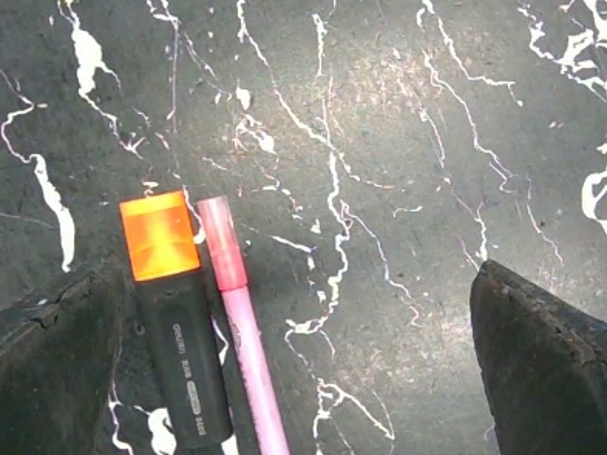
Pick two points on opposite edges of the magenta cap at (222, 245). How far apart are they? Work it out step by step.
Actual size: about 3.8 cm
Endpoints: (210, 199), (234, 289)
Apparent size = sqrt((234 - 210)^2 + (289 - 199)^2) = 93 px
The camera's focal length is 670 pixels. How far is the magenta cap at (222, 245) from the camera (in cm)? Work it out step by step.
Distance from the camera = focal length * actual size / apparent size = 670 * 3.8 / 93 = 27.4 cm
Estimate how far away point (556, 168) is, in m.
0.297
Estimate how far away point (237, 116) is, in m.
0.288
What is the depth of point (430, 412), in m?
0.291
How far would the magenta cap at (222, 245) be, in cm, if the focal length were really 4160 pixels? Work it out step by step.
Distance from the camera = focal length * actual size / apparent size = 4160 * 3.8 / 93 = 170.0 cm
